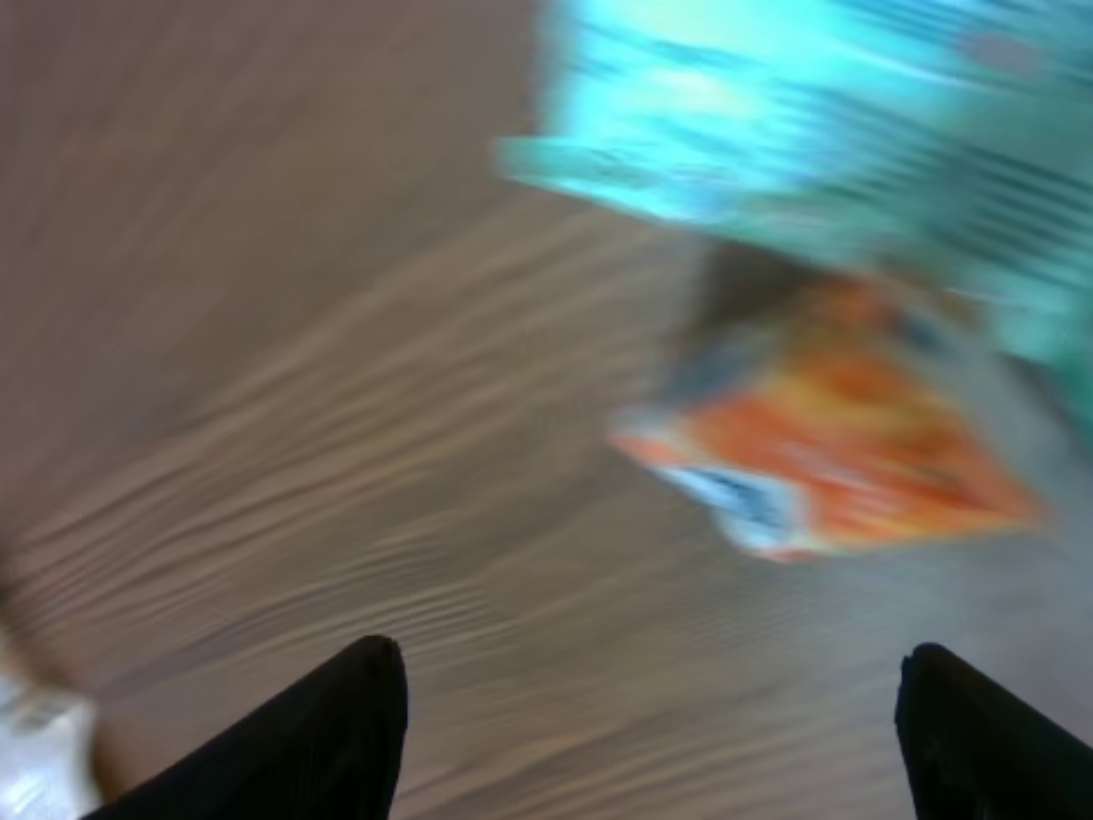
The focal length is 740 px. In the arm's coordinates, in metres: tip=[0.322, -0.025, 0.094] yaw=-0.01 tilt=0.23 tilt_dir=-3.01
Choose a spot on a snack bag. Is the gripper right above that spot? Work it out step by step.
Snack bag: at (834, 424)
Going straight down, the gripper lands at: (756, 368)
Offset right in the image ≈ 0.021 m
Offset up in the image ≈ -0.010 m
Image right, in the arm's axes = (cos(yaw), sin(yaw)) = (cos(-0.01), sin(-0.01)) = (1.000, -0.010)
Image up, in the arm's axes = (-sin(yaw), cos(yaw)) = (0.010, 1.000)
Move = offset right × image right + offset up × image up = 0.021 × (1.000, -0.010) + (-0.010) × (0.010, 1.000) = (0.021, -0.010) m
Target = tip + move = (0.322, -0.025) + (0.021, -0.010) = (0.343, -0.035) m
Distance to move = √(0.021² + (-0.010)²) = 0.023 m
Lined up (within 0.02 m)? 0.023 ≥ 0.02, so no
